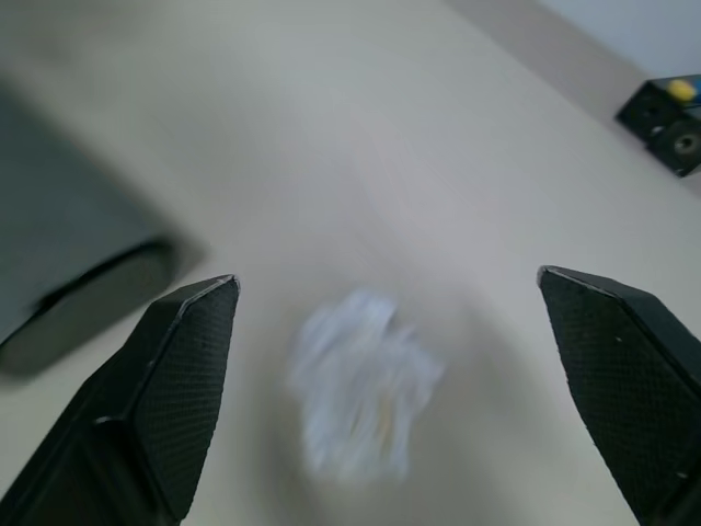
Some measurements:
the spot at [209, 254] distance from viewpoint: 19 cm
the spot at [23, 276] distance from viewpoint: 13 cm
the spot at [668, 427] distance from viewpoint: 6 cm
